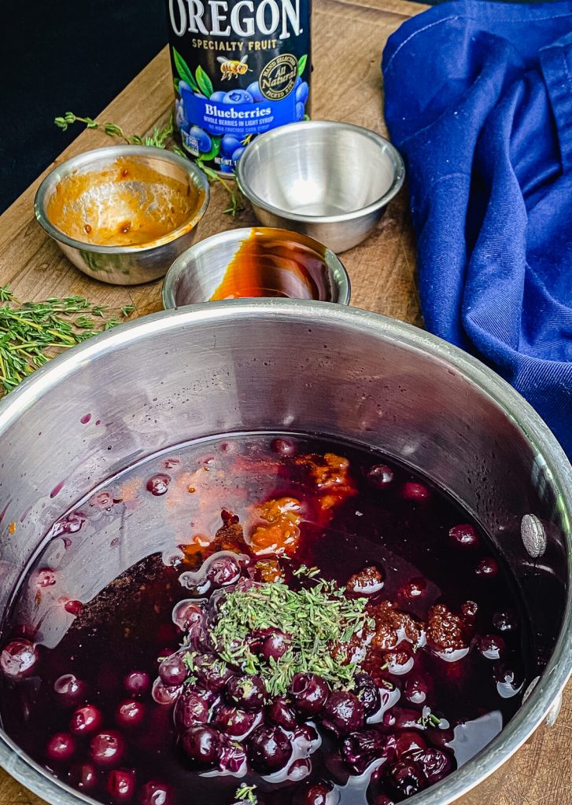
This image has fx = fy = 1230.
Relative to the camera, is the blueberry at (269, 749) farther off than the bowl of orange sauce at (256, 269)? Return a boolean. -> false
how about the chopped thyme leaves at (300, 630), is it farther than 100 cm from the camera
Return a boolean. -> false
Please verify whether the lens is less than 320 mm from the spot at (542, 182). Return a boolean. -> false
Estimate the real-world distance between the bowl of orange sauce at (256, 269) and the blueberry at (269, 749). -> 22.0 cm
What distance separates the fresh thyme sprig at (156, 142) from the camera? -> 58.3 cm
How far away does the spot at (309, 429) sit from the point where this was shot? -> 49.3 cm
